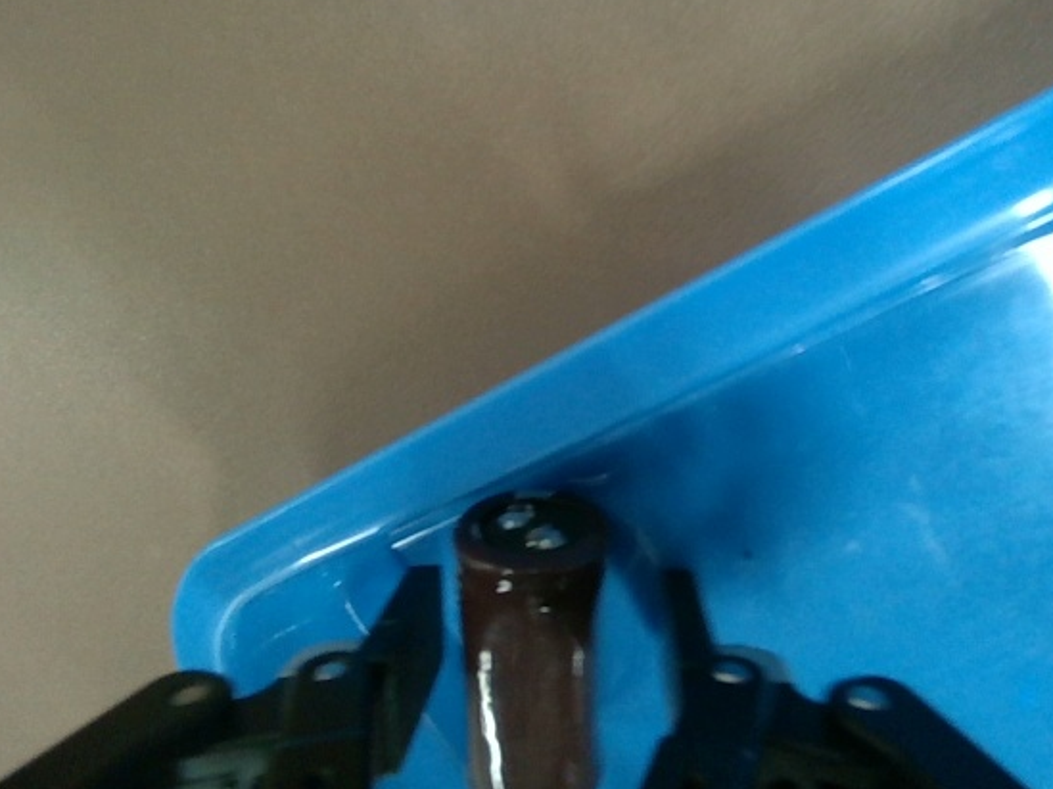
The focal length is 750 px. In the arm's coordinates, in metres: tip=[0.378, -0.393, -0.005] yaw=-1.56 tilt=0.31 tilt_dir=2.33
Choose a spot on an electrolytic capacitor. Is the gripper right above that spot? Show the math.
Electrolytic capacitor: pixel (530, 653)
Going straight down, the gripper lands at: (550, 632)
Error right in the image ~ 0.005 m (measured parallel to the ground, though from here the point appears left of the landing spot)
Error up in the image ~ 0.019 m (measured parallel to the ground, though from here the point appears below the landing spot)
Image right, in the arm's axes = (cos(yaw), sin(yaw)) = (cos(-1.56), sin(-1.56)) = (0.011, -1.000)
Image up, in the arm's axes = (-sin(yaw), cos(yaw)) = (1.000, 0.011)
Move = error right * image right + error up * image up = 0.005 * (0.011, -1.000) + 0.019 * (1.000, 0.011) = (0.019, -0.005) m
Goal = tip + move = (0.378, -0.393) + (0.019, -0.005) = (0.397, -0.398) m
Length of the move = sqrt(0.019**2 + (-0.005)**2) = 0.01965 m
Lined up (within 0.02 m)? 0.01965 < 0.02, so yes
